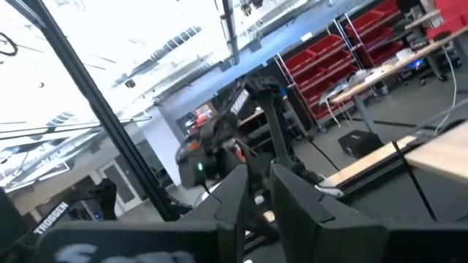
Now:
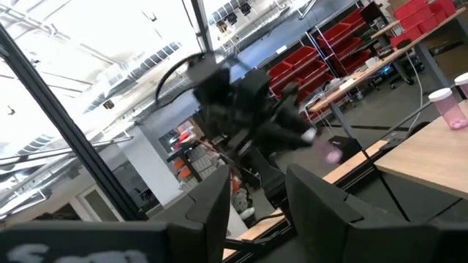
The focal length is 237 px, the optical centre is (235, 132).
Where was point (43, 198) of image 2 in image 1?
[66, 168]
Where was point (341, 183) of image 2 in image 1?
[363, 176]
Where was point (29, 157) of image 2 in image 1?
[56, 129]
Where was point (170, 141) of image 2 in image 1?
[187, 123]
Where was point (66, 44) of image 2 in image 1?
[93, 21]
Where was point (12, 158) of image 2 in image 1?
[40, 129]
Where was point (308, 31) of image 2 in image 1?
[336, 18]
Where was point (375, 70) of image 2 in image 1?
[406, 63]
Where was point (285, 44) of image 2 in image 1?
[311, 31]
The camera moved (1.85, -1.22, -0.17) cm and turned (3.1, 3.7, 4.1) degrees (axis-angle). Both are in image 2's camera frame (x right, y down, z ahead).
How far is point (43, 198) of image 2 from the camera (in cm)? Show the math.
Same point in image 1: (66, 168)
Lens distortion: small
With the camera's turn undone = (66, 168) rotated by (-3.1, -3.7, -4.1) degrees = (43, 197)
Disparity in y = 197 - 198 = -1 px, too small to triangulate
Depth: about 405.2 cm
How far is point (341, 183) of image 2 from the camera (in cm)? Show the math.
Same point in image 1: (363, 176)
Lens distortion: small
With the camera's turn undone = (363, 176) rotated by (-3.1, -3.7, -4.1) degrees = (348, 179)
Disparity in x = 348 - 341 = 7 px, too small to triangulate
Depth: about 68.2 cm
